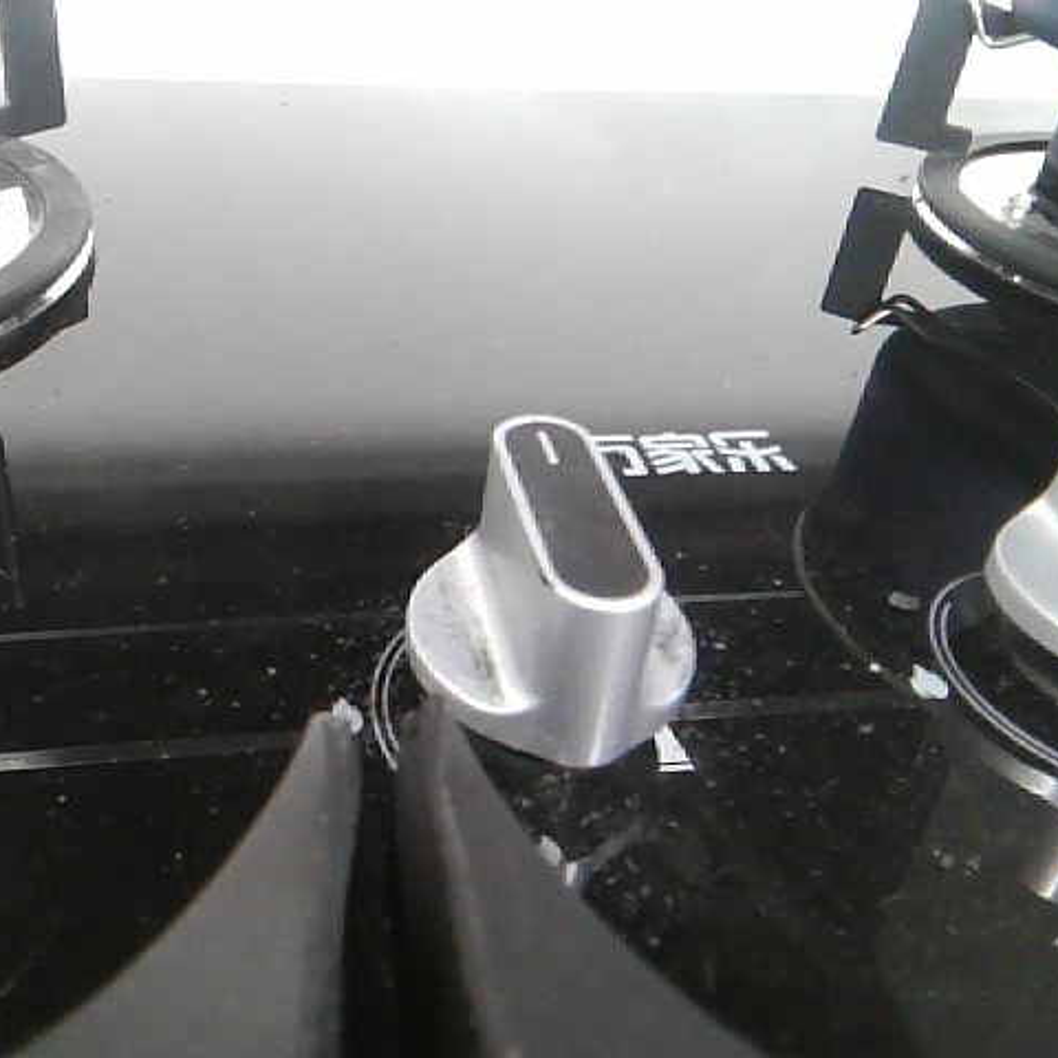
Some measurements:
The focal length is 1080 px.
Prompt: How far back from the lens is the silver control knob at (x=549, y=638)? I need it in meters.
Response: 0.14 m.

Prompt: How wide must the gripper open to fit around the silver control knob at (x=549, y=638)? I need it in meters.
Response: 0.04 m.

